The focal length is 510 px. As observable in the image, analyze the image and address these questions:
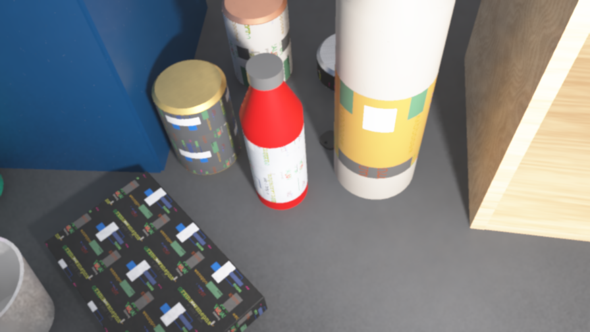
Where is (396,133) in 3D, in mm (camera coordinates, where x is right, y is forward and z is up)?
(90, 447, 29)

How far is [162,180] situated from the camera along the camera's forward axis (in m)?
0.567

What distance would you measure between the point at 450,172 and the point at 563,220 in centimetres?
11.8

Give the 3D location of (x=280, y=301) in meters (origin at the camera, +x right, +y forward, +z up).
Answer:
(-0.013, 0.480, -0.128)

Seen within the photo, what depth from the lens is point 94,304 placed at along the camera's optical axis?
0.455 metres

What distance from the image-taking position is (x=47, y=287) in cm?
50.1

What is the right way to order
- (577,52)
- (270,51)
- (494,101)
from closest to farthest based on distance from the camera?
(577,52) → (494,101) → (270,51)

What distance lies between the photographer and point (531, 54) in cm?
36.6

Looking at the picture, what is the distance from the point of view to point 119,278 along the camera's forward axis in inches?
18.42

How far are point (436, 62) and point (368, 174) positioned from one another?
0.142m

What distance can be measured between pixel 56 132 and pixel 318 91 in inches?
11.88

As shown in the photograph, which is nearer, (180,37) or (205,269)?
(205,269)

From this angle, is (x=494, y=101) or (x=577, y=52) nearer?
(x=577, y=52)

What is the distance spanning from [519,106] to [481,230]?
0.555 ft

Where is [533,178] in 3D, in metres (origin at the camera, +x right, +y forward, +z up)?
(0.247, 0.525, -0.013)

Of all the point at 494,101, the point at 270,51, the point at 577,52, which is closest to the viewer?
the point at 577,52

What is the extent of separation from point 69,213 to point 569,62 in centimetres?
49.1

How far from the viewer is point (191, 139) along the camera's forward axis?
0.511 meters

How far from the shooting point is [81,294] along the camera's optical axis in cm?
46.1

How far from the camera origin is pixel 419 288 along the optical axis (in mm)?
479

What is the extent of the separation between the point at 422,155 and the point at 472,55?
0.138 metres

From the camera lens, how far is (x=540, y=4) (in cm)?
35.7
